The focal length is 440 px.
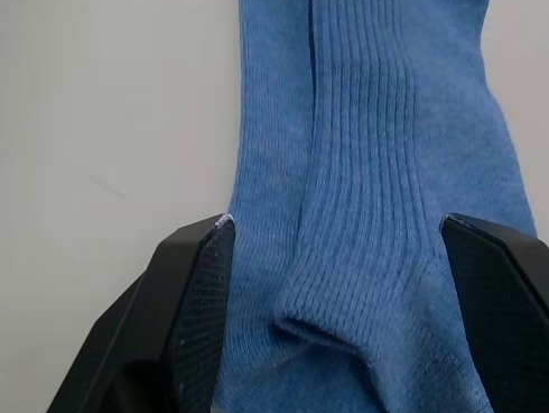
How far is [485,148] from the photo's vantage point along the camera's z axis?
0.477ft

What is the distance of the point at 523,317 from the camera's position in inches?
2.56

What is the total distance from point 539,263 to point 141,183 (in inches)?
3.64

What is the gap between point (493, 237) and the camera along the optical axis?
0.077m

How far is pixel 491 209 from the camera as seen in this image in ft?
0.451

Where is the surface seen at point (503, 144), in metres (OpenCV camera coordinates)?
(0.082, -0.022, 0.150)

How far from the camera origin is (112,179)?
0.116 meters

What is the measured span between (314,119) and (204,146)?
0.035 metres

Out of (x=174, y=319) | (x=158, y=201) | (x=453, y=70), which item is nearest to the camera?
(x=174, y=319)

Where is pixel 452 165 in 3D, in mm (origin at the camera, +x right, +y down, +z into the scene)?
(58, -13, 137)

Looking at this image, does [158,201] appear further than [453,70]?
No

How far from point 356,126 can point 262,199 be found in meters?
0.039

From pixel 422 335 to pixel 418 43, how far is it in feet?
0.339

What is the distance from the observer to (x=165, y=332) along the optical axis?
63mm

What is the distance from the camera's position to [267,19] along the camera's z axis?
0.470ft

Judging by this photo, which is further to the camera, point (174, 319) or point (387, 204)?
point (387, 204)

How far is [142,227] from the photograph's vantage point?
11.1 cm

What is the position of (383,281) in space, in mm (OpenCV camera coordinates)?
(27, 18, 107)

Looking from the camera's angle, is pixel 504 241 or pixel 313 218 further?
pixel 313 218

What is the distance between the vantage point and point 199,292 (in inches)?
2.93

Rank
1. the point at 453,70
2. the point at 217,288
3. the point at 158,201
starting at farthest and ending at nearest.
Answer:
the point at 453,70 > the point at 158,201 > the point at 217,288

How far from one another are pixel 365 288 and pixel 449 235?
0.92 inches

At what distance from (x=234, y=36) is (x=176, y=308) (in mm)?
101
